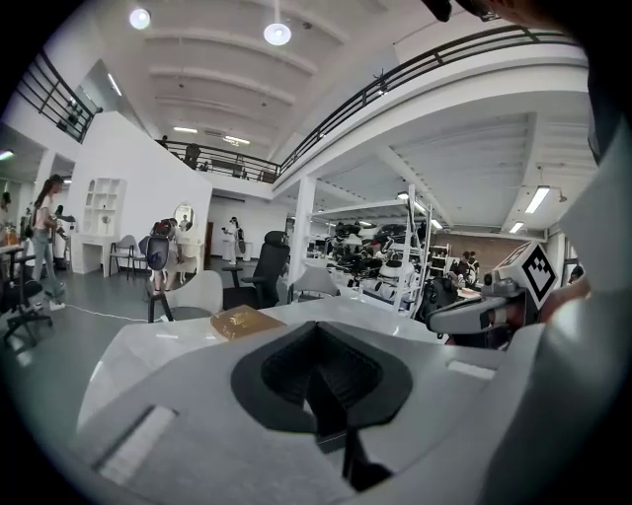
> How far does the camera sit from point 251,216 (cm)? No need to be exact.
533
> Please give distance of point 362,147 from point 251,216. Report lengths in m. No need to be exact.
4.75
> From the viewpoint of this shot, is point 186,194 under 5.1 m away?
yes
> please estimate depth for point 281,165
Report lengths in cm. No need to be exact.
491
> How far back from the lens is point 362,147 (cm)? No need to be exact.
170
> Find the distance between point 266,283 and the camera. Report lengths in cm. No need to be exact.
144
